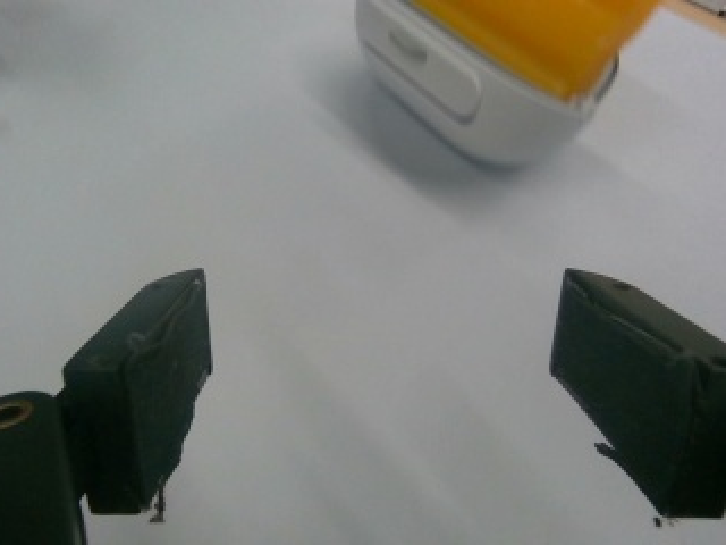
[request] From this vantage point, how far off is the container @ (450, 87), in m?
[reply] 0.215m
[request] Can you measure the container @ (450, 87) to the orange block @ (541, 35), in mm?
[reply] 40mm
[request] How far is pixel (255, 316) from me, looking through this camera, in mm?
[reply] 204mm
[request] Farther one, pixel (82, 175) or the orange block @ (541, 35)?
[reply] pixel (82, 175)
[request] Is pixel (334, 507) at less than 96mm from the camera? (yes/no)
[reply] no
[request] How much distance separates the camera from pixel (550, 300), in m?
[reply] 0.217m
